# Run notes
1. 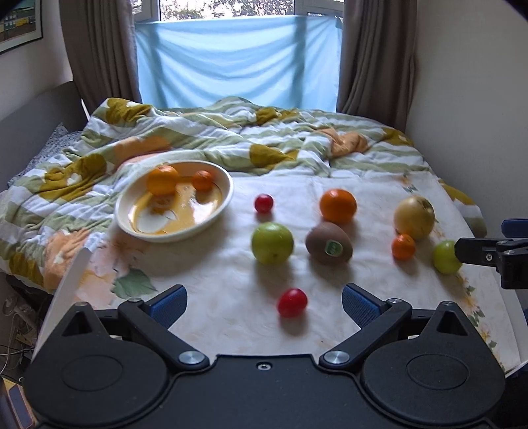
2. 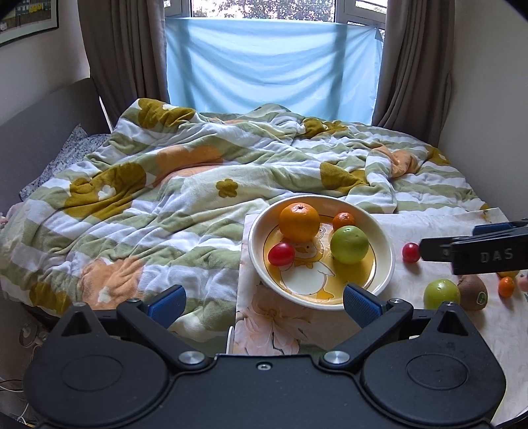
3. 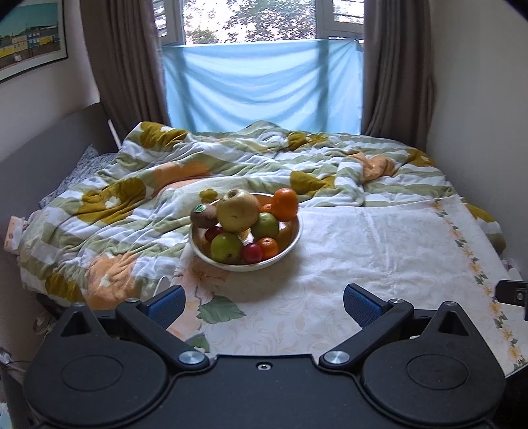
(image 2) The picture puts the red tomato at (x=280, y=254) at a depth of 30.6 centimeters.
